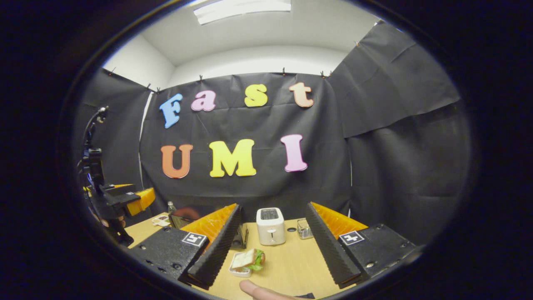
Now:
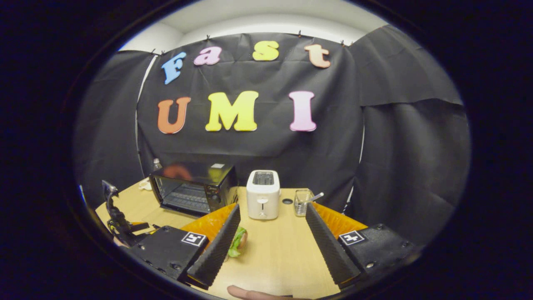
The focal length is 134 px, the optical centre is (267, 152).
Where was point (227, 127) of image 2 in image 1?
[230, 173]
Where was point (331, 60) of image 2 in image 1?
[314, 97]
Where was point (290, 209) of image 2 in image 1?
[295, 235]
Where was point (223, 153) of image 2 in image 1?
[228, 195]
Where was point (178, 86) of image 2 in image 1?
[179, 131]
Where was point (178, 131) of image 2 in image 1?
[184, 176]
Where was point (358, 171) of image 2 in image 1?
[351, 195]
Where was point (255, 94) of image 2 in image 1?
[251, 142]
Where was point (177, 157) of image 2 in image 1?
[185, 200]
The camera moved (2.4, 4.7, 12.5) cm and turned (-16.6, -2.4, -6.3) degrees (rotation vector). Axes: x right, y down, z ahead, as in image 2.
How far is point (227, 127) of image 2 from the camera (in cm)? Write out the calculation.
Match in image 1: (230, 173)
Lens distortion: small
With the camera's turn undone = (230, 173) rotated by (16.6, 2.4, 6.3) degrees = (236, 130)
Shift in x = 236 - 227 = 9 px, too small to triangulate
Depth ≈ 82.2 cm
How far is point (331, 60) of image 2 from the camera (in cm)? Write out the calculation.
Match in image 1: (314, 97)
Lens distortion: too large to triangulate
Depth ≈ 68.8 cm
